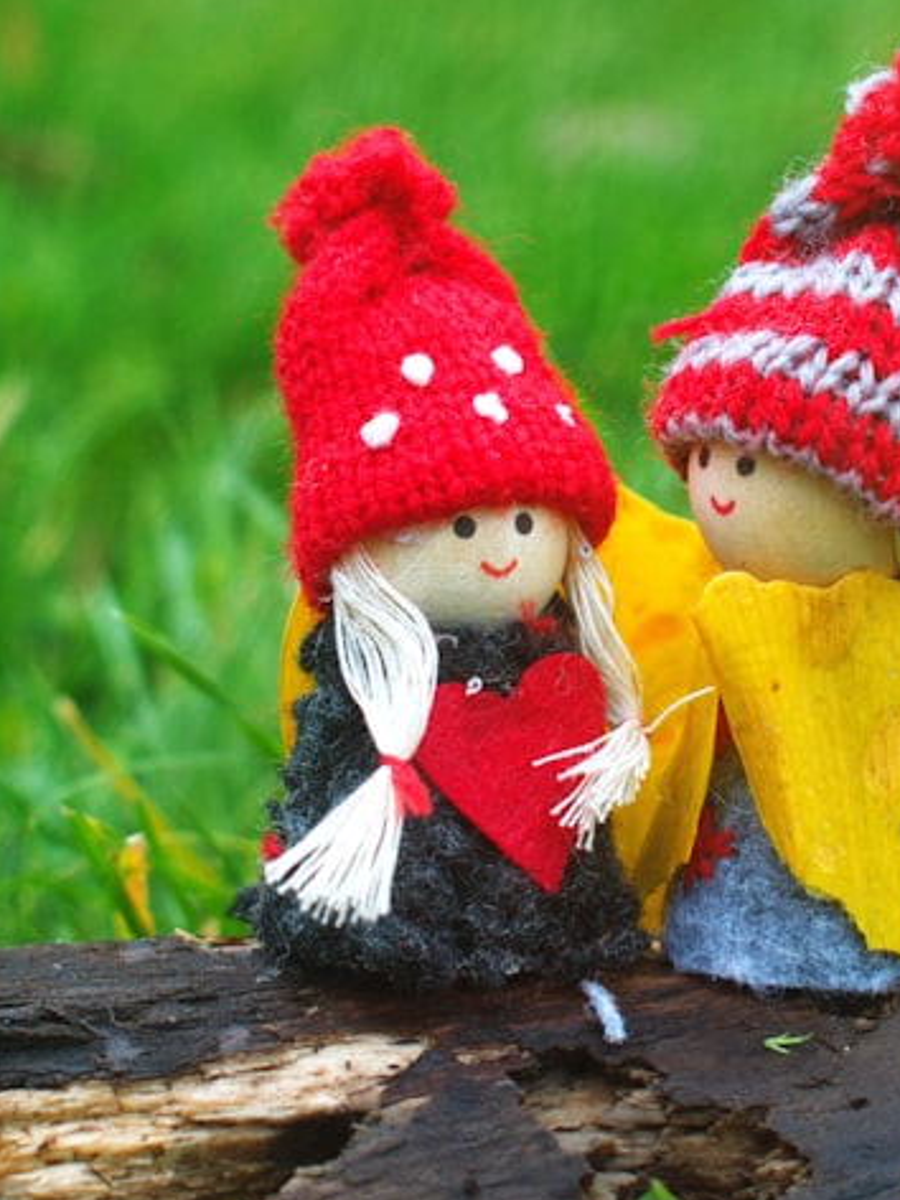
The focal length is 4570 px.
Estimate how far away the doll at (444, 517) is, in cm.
50.1
